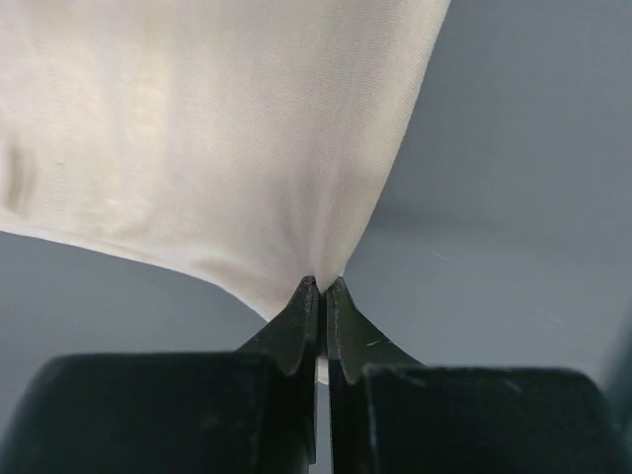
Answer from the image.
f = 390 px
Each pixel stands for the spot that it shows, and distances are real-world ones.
[request] Estimate the distance that separates the spot at pixel <143, 336> and the spot at pixel <366, 82>. Round it.
[reply] around 20 cm
[request] Of the spot at pixel <492, 47> and the spot at pixel <143, 336>, which has the smaller depth?
[reply] the spot at pixel <492, 47>
[request] Find the depth of the spot at pixel <153, 357>. Round it.
[reply] around 3 cm
[request] Between the spot at pixel <421, 276> and the spot at pixel <409, 85>, what's the distance? Round it.
[reply] around 9 cm
[request] The spot at pixel <366, 82> — depth? Round it.
[reply] around 14 cm
[request] Say which is nearer to the lens: the spot at pixel <216, 292> or the spot at pixel <409, 85>.
[reply] the spot at pixel <409, 85>
[request] what depth is the spot at pixel <421, 276> at
Round it.
[reply] around 19 cm
